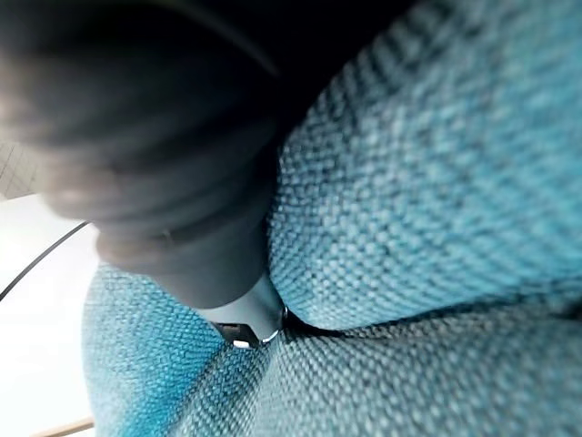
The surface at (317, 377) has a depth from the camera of 2.6 inches.
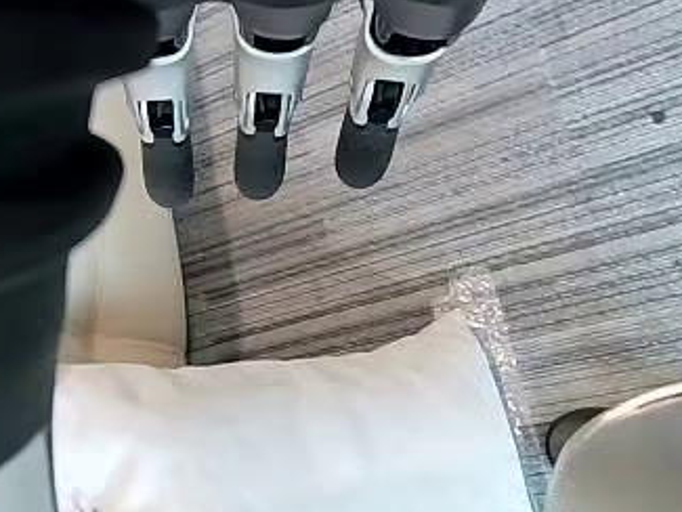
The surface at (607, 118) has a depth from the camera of 24.1 inches.
